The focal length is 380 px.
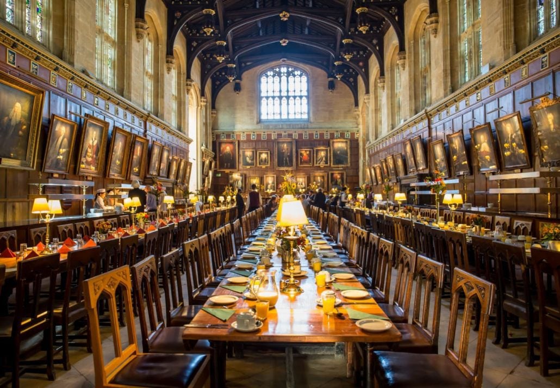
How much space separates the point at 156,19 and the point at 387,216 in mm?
11121

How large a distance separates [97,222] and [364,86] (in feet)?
60.0

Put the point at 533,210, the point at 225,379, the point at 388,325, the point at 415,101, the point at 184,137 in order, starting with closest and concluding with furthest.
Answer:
the point at 388,325 → the point at 225,379 → the point at 533,210 → the point at 415,101 → the point at 184,137

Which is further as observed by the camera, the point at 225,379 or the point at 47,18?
the point at 47,18

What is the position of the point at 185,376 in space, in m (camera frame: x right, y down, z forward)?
(-0.49, 0.94, 1.95)

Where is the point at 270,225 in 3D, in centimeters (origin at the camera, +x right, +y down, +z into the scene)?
(-21, 70, 853)

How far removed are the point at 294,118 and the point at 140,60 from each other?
13.3m

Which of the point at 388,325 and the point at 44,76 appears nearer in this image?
the point at 388,325

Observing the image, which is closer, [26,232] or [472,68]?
[26,232]

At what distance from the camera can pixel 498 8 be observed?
27.6 ft

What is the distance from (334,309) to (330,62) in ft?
73.3

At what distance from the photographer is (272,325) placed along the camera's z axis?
204 cm

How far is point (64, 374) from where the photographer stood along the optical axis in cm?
308

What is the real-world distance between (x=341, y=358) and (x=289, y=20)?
20.2 meters

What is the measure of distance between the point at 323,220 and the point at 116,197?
588 cm

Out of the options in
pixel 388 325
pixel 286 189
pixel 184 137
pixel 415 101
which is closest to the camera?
pixel 388 325

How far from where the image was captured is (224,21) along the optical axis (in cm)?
1659

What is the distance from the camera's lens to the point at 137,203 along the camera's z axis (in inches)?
297

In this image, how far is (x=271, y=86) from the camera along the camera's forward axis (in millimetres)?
24422

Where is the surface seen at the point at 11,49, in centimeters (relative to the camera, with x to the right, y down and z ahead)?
(-461, -248, 649)

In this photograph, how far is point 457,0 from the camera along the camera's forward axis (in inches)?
430

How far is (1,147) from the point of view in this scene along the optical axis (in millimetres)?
6195

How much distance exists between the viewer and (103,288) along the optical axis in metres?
2.00
